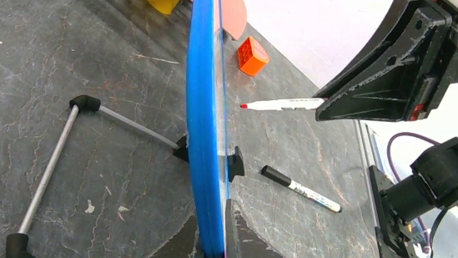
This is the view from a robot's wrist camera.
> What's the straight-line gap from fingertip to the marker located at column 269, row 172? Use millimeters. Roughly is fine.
276 millimetres from the fingertips.
